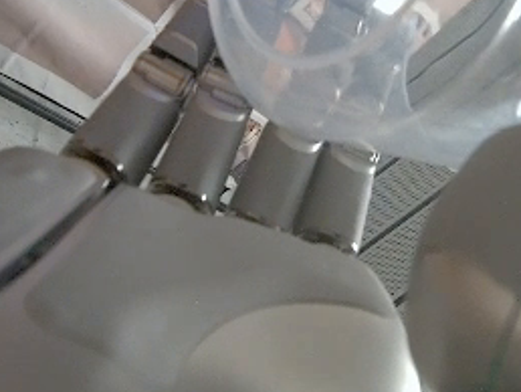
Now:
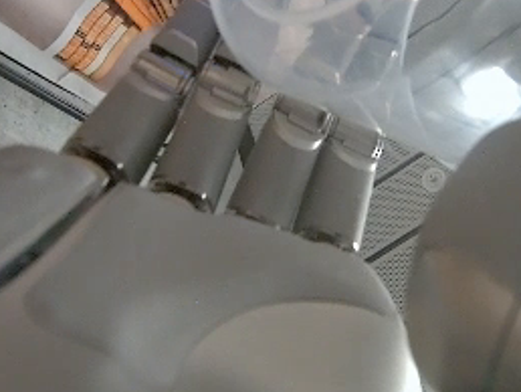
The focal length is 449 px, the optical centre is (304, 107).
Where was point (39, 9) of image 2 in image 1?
[92, 61]
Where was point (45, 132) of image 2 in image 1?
hidden
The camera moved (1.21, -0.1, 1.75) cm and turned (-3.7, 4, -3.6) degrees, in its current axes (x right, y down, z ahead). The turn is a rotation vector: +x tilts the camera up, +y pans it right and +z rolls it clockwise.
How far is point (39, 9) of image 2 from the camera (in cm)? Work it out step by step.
Same point in image 1: (92, 61)
Lens distortion: small, but non-square pixels can throw off triangulation
Estimated depth ≈ 68.2 cm
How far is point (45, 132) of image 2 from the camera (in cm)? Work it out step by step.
Same point in image 1: hidden, so can't triangulate
Estimated depth ≈ 84.3 cm
